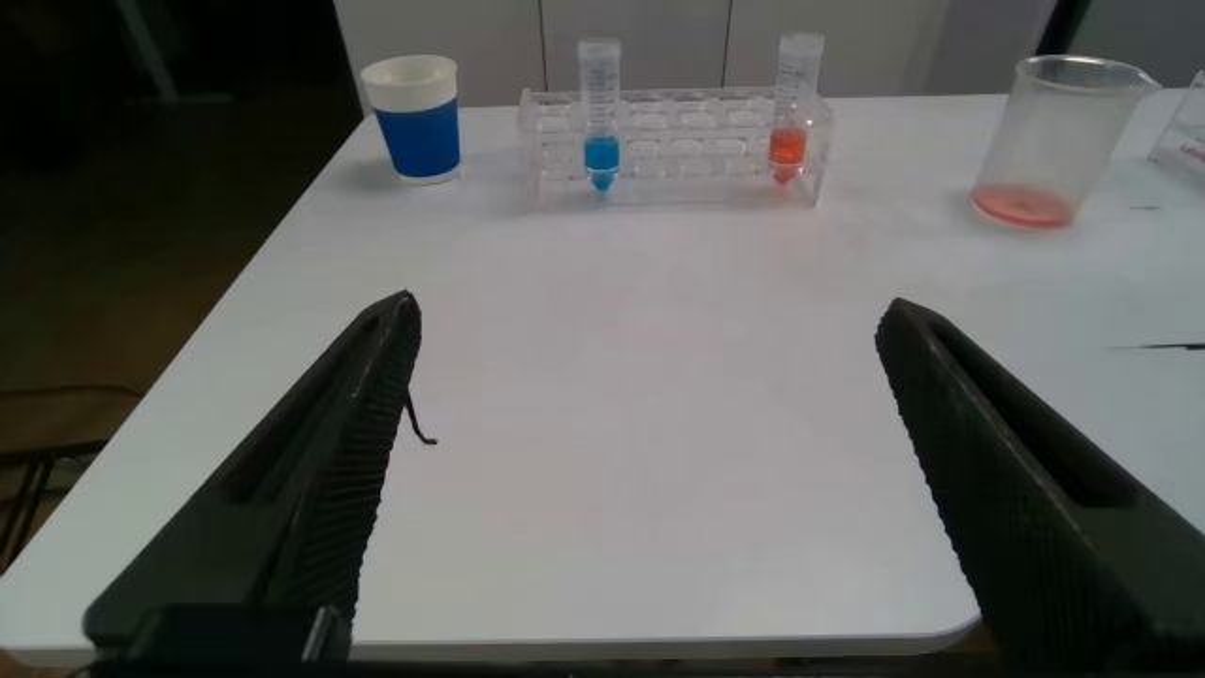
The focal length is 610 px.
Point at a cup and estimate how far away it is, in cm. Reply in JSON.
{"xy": [407, 81], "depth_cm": 52.3}
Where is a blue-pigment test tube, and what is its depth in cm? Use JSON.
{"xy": [595, 49], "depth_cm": 44.0}
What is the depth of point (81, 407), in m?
1.390
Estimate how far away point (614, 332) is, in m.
0.380
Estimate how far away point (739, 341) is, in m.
0.369
